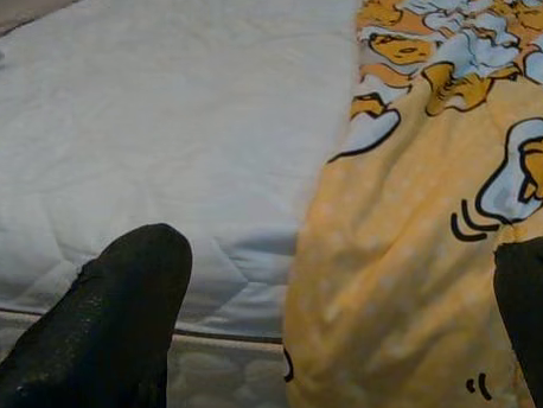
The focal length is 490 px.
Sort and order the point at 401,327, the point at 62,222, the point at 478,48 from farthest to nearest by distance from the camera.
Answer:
the point at 478,48
the point at 62,222
the point at 401,327

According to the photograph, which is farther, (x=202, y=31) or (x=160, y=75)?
(x=202, y=31)

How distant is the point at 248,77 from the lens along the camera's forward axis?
2.406 ft

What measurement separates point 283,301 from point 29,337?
366 millimetres

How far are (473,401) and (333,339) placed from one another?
0.422ft

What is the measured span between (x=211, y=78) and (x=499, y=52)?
0.434 metres

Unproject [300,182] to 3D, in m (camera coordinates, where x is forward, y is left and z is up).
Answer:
(0.490, -0.030, 0.022)

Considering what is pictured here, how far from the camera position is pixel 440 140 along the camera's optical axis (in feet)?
1.635

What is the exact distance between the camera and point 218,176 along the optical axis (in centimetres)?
51.6

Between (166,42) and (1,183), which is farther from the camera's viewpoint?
(166,42)

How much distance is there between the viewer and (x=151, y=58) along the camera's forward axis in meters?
0.836

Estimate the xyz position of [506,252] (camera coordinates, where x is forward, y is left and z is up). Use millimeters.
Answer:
(94, -47, -10)

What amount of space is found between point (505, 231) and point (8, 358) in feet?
1.292

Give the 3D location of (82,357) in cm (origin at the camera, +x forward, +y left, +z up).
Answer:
(6.1, 2.3, -1.9)

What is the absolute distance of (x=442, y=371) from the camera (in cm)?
38.7

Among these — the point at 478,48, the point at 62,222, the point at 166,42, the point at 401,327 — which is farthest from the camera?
the point at 166,42

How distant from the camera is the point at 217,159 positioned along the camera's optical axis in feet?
1.782

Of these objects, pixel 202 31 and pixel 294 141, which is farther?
pixel 202 31

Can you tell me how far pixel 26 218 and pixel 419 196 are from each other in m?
0.386

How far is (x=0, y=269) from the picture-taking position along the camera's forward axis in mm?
489

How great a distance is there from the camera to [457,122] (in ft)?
1.737

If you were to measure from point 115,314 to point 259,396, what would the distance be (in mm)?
454

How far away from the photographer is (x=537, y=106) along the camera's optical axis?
0.547 meters
